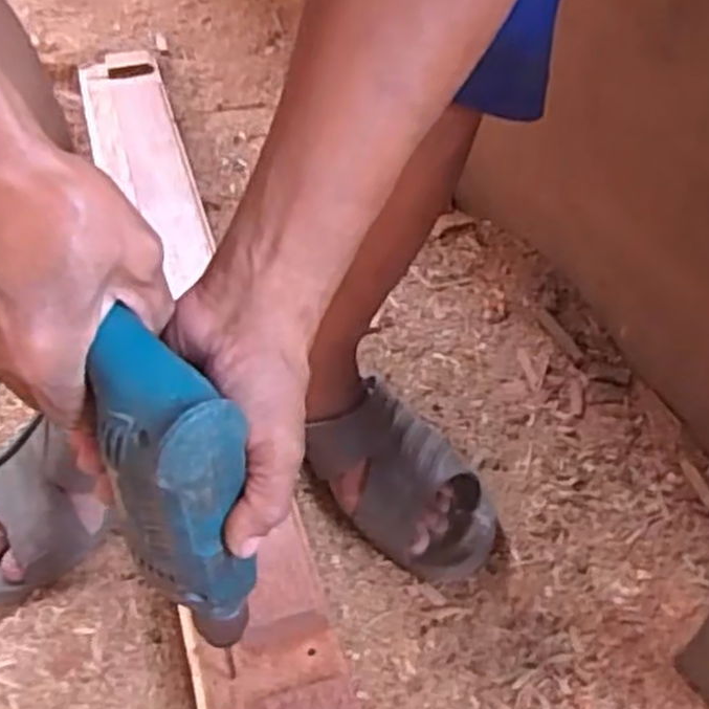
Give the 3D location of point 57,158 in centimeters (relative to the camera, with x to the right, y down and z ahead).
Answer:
(-12.1, -7.9, 35.1)

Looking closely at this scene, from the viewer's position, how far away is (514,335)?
0.837m

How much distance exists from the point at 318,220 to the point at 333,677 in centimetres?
32.7

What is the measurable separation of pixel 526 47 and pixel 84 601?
0.495 metres

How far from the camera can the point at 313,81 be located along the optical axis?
370 millimetres

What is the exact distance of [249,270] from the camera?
394 mm

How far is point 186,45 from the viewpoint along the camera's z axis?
1.295 metres

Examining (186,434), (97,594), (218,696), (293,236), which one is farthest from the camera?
(97,594)

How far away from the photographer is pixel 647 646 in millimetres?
599

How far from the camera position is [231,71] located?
1.239m

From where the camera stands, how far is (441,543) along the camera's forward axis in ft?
2.265

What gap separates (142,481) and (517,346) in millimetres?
528

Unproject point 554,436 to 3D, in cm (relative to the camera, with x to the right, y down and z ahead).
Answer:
(18.2, 7.5, 75.4)

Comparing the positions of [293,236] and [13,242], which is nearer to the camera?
[13,242]

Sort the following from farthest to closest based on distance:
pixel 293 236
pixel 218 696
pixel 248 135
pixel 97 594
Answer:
pixel 248 135 → pixel 97 594 → pixel 218 696 → pixel 293 236

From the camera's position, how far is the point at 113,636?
61.6cm

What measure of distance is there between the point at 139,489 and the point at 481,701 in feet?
1.100

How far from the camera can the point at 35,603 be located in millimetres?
630

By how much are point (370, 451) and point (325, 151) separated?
1.206 ft

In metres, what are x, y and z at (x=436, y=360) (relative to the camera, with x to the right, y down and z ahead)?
(0.082, 0.007, 0.834)

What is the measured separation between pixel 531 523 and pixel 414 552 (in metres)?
0.106

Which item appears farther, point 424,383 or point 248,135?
point 248,135

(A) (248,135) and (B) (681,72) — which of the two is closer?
(B) (681,72)
